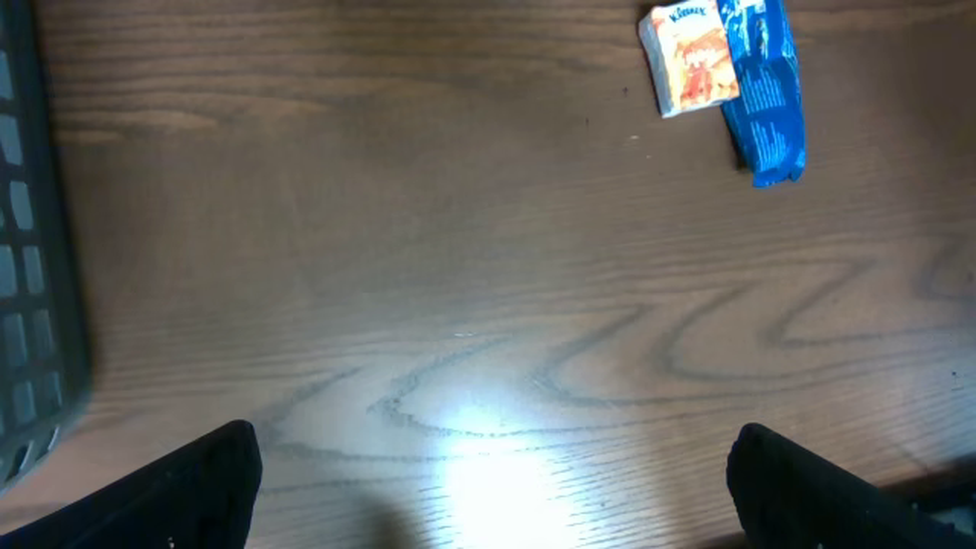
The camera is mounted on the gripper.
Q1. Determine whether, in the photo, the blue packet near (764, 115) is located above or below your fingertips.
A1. above

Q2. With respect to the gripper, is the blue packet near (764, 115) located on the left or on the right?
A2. right

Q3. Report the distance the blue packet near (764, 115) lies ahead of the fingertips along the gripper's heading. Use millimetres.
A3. 298

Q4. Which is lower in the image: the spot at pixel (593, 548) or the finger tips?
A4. the spot at pixel (593, 548)

